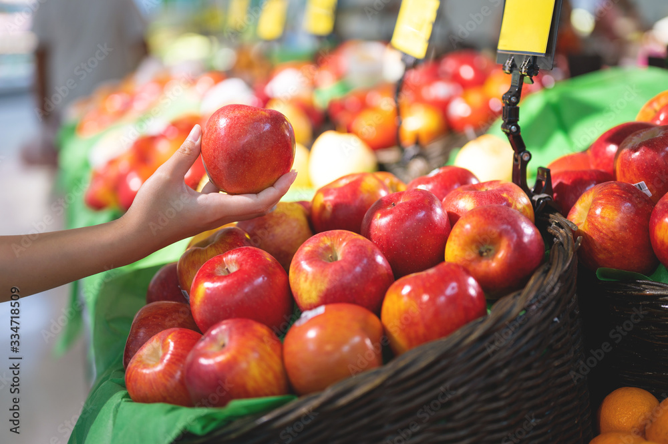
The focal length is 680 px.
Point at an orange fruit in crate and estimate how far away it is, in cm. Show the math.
Position in the image: (626, 410)
Endpoints: (598, 421), (657, 399)
Size in the image = sqrt((657 - 598)^2 + (421 - 399)^2) = 63 px
Physical size ≈ 6.5 cm
Depth = focal length * physical size / size in the image = 680 * 6.5 / 63 = 70.2 cm
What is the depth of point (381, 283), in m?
0.684
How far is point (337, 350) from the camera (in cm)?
60.3
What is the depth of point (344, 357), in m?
0.603
